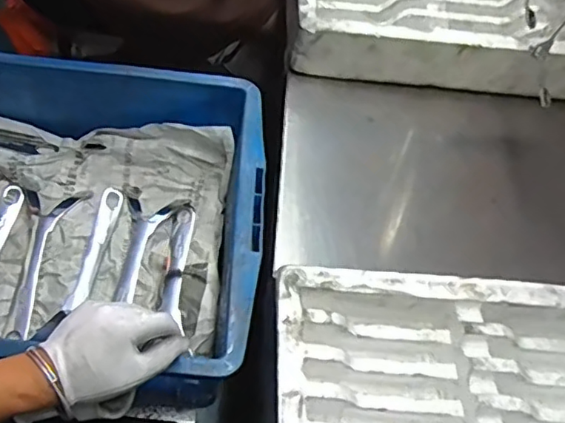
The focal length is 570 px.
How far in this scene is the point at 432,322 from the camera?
62.1 cm

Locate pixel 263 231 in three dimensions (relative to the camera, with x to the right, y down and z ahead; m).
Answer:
(-0.021, 0.020, 0.589)

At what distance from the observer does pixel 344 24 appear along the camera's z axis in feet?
2.480

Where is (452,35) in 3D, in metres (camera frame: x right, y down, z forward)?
(0.216, -0.228, 0.778)

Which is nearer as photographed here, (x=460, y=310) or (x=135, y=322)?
(x=135, y=322)

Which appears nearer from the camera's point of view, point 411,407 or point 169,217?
point 411,407

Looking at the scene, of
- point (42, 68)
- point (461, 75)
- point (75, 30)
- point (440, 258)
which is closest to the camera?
point (42, 68)

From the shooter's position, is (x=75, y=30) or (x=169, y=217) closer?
(x=169, y=217)

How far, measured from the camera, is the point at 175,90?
68.1 centimetres

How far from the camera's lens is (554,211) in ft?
2.599

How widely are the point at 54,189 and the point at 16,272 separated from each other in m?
0.116

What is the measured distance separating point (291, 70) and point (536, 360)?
0.460 meters

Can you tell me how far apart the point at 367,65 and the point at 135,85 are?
1.032 feet

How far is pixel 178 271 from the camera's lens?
2.163 ft

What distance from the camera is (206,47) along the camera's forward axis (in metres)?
0.936

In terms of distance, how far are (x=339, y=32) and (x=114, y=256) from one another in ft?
1.316

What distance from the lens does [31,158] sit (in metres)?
0.676

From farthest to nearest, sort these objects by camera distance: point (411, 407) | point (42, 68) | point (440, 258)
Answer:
point (440, 258)
point (42, 68)
point (411, 407)

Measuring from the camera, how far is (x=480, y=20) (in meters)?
0.841

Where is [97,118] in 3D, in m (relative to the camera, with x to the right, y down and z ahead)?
(-0.237, -0.119, 0.703)

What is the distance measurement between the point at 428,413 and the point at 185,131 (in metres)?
0.406

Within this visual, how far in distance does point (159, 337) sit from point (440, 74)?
1.817 feet

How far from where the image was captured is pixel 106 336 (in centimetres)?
43.6
